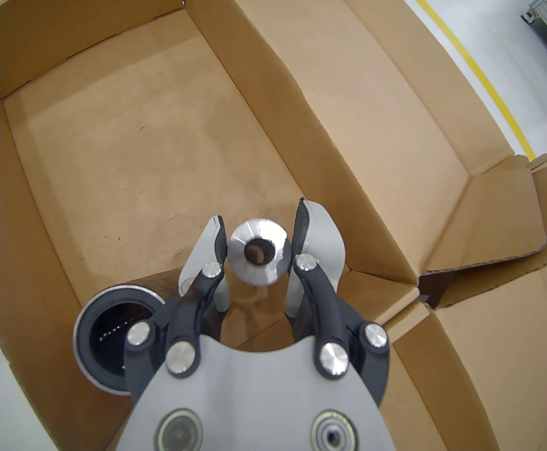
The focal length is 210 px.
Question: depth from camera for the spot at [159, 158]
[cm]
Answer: 17.3 cm

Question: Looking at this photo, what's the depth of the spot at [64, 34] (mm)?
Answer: 158 mm

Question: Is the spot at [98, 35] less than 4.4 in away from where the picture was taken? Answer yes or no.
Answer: no

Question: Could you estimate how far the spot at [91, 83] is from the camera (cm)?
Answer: 17.7 cm

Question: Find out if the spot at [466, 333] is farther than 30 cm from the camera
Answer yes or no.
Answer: no

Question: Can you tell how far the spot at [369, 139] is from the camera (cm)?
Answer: 13.1 cm

